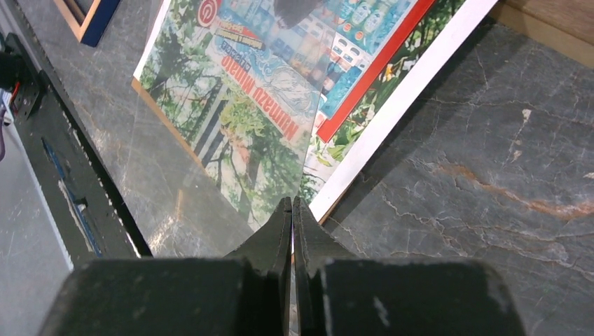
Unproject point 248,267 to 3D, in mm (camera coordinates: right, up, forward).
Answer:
(-6, -12, 37)

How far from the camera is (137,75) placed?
366 millimetres

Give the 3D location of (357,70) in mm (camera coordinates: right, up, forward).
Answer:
(41, 66, 201)

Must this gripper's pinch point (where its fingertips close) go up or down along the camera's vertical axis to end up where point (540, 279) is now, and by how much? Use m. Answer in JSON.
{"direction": "down", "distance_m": 0.046}

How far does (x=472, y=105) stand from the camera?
0.635ft

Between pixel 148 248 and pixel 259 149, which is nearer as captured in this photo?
pixel 259 149

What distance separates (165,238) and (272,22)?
24.2cm

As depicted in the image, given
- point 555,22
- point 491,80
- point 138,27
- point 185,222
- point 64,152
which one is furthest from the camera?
point 64,152

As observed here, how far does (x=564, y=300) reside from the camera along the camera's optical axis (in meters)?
0.165

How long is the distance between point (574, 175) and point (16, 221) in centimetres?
70.5

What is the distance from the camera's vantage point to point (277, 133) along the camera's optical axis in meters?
0.241

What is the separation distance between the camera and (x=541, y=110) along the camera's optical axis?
176mm

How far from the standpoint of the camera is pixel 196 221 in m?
0.303

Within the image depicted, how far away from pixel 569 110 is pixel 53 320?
233mm

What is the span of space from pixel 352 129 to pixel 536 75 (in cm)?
11.2

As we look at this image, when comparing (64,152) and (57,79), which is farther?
(57,79)

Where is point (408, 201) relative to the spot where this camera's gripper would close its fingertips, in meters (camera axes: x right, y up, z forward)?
(0.079, -0.005, 0.059)

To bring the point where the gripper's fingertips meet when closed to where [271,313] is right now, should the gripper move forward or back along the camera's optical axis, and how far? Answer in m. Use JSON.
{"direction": "back", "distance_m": 0.096}

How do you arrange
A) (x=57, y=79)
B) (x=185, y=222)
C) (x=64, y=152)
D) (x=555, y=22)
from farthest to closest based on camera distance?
(x=57, y=79), (x=64, y=152), (x=185, y=222), (x=555, y=22)

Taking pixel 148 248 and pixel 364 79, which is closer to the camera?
pixel 364 79

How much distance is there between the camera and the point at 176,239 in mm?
316

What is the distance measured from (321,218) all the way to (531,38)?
17.4 cm

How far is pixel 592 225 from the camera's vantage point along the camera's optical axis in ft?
0.532

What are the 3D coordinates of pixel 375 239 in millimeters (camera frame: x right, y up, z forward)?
(58, -51, 217)

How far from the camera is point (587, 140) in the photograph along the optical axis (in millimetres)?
166

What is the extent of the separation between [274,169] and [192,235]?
0.415ft

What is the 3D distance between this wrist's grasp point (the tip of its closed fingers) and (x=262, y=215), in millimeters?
110
